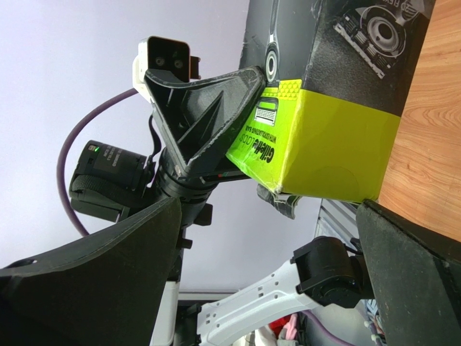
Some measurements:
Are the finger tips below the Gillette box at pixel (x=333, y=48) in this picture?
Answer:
Yes.
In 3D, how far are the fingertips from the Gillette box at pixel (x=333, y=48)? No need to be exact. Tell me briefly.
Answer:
8 cm from the fingertips.
